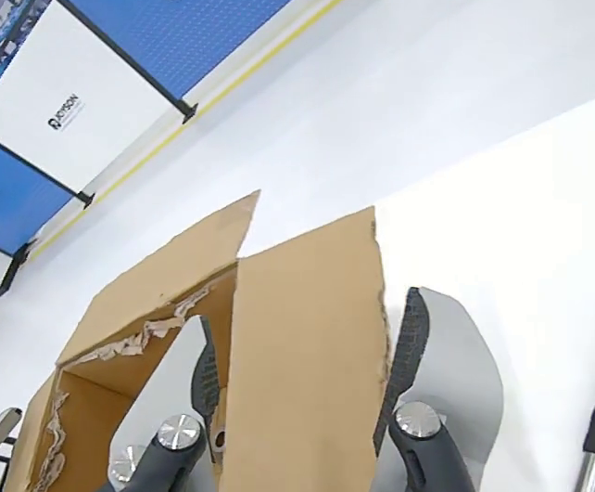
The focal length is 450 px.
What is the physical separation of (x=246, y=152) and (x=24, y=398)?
2117 mm

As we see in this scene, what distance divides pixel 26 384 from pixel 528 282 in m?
3.347

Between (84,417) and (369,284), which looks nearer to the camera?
(369,284)

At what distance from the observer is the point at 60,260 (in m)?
3.775

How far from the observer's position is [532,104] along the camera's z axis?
1383 millimetres

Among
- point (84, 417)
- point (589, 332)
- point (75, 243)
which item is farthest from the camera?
point (75, 243)

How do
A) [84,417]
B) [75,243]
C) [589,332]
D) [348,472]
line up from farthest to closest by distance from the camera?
[75,243] → [84,417] → [589,332] → [348,472]

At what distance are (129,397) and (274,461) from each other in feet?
1.229

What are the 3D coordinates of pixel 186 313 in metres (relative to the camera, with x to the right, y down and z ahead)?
(-0.112, 0.067, 0.427)

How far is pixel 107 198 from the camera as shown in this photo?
379.4cm

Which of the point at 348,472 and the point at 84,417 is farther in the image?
the point at 84,417

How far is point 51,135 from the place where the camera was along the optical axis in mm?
3693

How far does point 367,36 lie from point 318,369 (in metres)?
2.319

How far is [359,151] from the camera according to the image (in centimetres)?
183.1

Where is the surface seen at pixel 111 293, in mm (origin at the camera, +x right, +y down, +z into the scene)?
(-235, 61, 549)

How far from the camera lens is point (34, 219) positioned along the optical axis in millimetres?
4341

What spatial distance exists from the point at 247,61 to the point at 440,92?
188.6 centimetres

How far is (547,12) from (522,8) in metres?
0.122

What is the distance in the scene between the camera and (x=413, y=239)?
1.593 ft

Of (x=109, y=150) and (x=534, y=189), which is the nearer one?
(x=534, y=189)

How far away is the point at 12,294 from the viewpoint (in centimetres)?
425.6

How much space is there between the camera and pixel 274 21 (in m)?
3.000

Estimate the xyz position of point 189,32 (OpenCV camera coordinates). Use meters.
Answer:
(-0.715, -1.351, 3.054)
